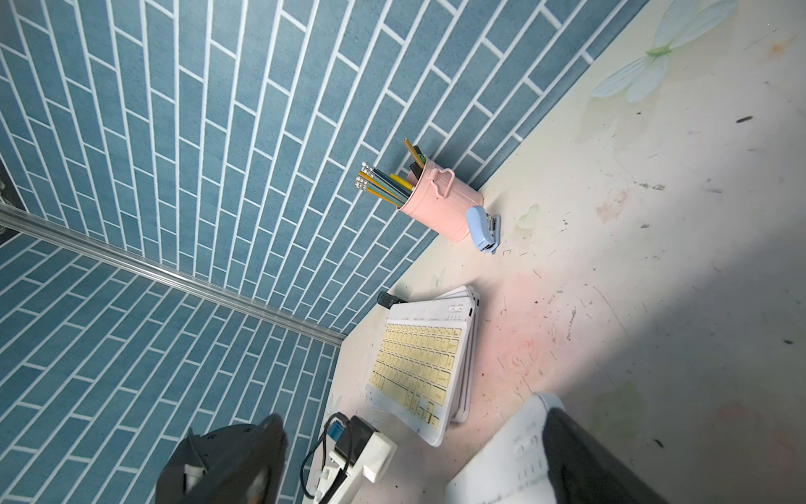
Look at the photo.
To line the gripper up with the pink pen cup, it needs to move 0.050 meters to the right.
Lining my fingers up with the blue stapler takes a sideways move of 0.100 meters to the right.
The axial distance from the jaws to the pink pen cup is 0.369 meters.
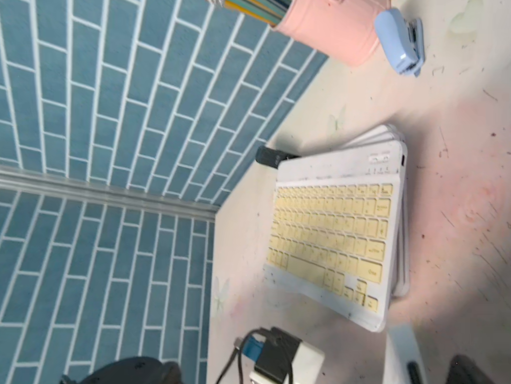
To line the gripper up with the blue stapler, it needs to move 0.087 meters to the right.
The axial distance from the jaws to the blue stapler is 0.282 meters.
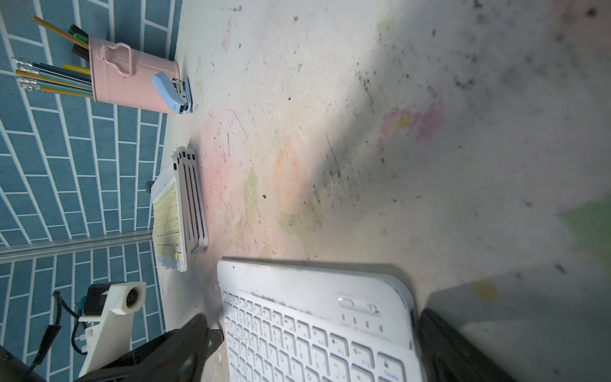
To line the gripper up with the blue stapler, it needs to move 0.211 meters to the left.
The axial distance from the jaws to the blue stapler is 0.305 meters.
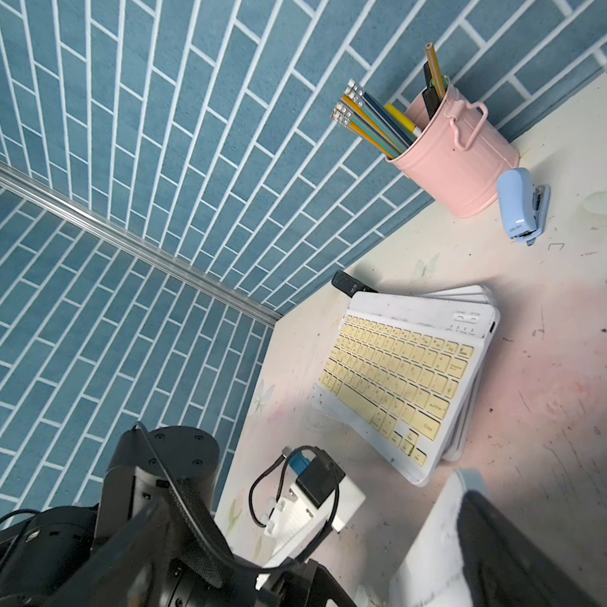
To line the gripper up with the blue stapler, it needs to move 0.195 meters to the right.
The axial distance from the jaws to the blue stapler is 0.255 meters.
